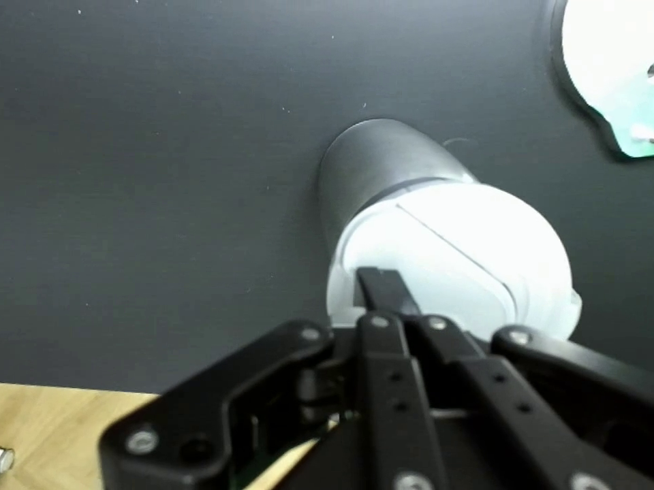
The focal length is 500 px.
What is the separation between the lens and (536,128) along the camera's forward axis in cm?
39.9

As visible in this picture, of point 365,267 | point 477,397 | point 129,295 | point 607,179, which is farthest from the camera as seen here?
point 129,295

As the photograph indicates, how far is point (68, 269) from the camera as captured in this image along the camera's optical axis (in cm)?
43.3

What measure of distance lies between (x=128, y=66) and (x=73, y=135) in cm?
7.4

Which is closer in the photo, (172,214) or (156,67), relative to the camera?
(156,67)

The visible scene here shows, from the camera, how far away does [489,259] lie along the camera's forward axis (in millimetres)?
184

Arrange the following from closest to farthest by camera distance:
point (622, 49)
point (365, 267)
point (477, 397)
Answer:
point (477, 397) < point (365, 267) < point (622, 49)

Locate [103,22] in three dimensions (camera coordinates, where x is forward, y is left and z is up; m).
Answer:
(0.368, 0.169, 0.169)

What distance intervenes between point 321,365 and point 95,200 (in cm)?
36.0

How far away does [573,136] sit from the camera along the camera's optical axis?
1.315 feet

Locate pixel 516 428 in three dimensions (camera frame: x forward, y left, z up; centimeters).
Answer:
(8.5, -3.1, -3.0)

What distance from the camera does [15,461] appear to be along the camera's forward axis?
145.1cm

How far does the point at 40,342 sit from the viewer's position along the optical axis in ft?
1.502

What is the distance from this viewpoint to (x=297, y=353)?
4.41 inches

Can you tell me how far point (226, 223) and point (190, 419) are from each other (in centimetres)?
34.2

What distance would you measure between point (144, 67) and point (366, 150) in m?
0.199

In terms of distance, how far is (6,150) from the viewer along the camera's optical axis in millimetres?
398

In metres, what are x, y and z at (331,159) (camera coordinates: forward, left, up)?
(0.360, -0.003, 0.061)

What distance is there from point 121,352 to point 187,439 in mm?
420

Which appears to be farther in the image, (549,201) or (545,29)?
(549,201)

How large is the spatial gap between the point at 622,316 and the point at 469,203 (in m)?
0.348

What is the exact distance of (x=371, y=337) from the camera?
0.396 feet

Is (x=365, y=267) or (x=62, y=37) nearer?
(x=365, y=267)
